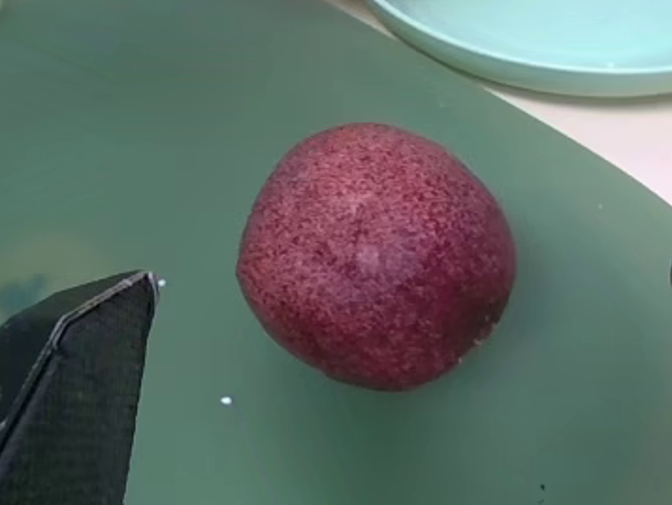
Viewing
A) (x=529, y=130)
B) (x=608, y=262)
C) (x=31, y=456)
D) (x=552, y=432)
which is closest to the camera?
(x=31, y=456)

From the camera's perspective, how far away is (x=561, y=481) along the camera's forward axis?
0.17 metres

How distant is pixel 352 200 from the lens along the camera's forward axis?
155 mm

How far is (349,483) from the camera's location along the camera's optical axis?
6.74 inches

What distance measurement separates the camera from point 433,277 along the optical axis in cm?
15.2

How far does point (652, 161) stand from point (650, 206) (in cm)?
2.2

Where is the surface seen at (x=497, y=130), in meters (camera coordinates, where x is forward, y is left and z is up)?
(0.242, -0.053, 0.040)

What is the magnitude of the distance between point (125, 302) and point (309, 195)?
0.247 feet

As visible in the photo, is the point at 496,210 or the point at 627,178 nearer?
the point at 496,210

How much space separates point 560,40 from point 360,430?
16.9 centimetres

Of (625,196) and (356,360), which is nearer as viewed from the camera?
(356,360)

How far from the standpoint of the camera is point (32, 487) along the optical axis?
0.211ft

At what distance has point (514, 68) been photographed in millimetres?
247

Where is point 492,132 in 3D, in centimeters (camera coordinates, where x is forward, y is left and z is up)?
(24.2, -5.1, 3.9)

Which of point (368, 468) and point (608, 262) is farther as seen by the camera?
point (608, 262)

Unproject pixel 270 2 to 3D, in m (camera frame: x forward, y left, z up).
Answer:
(0.296, 0.026, 0.100)

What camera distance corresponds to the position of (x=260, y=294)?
164 mm

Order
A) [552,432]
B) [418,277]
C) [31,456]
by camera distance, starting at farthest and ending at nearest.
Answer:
[552,432], [418,277], [31,456]

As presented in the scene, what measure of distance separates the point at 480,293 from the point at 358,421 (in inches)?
1.85

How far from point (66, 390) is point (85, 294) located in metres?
0.01

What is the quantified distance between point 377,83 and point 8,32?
5.98 inches

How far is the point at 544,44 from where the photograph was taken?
0.27 metres

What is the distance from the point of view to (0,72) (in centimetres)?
27.9
